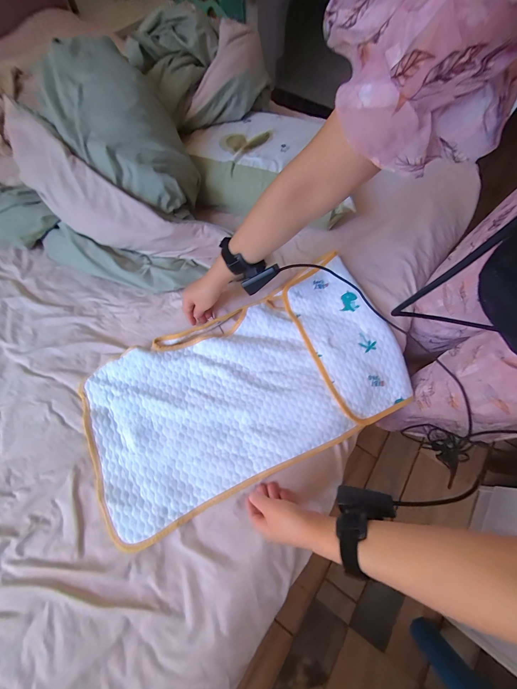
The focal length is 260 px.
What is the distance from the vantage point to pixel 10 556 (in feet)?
1.357

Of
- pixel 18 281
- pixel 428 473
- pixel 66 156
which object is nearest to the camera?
pixel 66 156

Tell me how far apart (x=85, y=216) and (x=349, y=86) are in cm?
58.2

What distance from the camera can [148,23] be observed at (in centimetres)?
74.4

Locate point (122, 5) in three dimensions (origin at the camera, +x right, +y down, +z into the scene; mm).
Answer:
(-643, -1597, 1247)

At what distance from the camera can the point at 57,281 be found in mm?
655

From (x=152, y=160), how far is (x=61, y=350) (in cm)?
45.4

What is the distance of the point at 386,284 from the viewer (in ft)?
2.066

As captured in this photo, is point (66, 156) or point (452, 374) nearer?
point (452, 374)

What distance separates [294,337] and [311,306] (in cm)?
8.6

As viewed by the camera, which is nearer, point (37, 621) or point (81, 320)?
point (37, 621)

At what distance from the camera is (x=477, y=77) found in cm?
18.9

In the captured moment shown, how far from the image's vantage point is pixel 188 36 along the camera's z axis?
718mm

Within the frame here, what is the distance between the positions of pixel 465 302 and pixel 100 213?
75.2 centimetres

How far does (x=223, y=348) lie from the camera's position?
1.813 ft

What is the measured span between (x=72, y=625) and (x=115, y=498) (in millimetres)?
162

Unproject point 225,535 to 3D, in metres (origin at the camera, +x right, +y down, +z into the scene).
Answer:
(-0.054, 0.308, 0.425)

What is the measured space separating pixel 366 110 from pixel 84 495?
652mm

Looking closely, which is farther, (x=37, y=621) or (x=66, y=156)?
(x=66, y=156)

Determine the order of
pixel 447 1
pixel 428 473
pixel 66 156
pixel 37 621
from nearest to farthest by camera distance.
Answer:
pixel 447 1 < pixel 37 621 < pixel 66 156 < pixel 428 473

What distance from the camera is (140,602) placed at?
39.2cm

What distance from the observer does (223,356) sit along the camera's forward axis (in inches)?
21.73

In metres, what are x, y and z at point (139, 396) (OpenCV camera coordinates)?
(-0.233, 0.102, 0.519)
